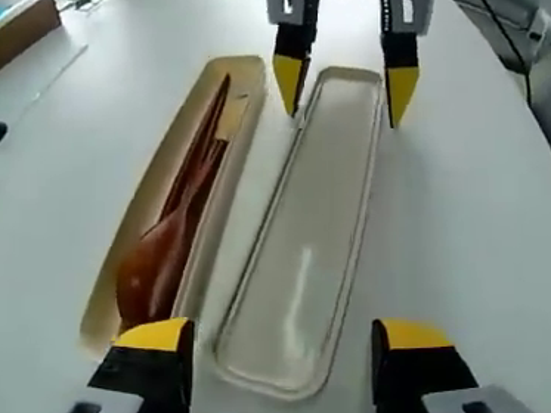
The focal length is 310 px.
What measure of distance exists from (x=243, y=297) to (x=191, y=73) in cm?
22.6

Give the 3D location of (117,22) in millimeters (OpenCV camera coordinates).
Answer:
(-282, -310, 425)

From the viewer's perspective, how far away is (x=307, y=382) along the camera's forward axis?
127 mm

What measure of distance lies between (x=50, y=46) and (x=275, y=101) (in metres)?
0.555

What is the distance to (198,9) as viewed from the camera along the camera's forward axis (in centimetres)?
38.7

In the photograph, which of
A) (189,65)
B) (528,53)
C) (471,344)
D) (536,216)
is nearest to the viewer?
(471,344)

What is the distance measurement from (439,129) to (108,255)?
23.1cm

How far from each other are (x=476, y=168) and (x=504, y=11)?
4.955ft

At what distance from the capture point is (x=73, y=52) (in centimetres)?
38.9

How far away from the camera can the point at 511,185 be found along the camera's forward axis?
0.551 ft

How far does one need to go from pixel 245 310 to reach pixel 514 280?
14.9 cm

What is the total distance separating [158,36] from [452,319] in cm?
43.1

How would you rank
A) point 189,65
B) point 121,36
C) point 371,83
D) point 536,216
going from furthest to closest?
point 121,36
point 189,65
point 371,83
point 536,216

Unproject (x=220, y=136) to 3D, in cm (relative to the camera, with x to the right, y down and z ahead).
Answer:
(-3.8, -4.7, 20.7)

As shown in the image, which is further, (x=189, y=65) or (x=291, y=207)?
(x=189, y=65)

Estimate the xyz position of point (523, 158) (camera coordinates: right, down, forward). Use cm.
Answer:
(18.5, -3.2, 17.8)

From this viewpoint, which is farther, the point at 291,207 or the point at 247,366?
the point at 291,207

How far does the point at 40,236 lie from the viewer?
19.2cm

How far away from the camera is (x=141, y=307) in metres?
0.143

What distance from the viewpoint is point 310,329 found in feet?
0.465

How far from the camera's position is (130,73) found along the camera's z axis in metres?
0.302

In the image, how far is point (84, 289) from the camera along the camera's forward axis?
16.6 centimetres

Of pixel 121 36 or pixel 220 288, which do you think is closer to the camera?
pixel 220 288
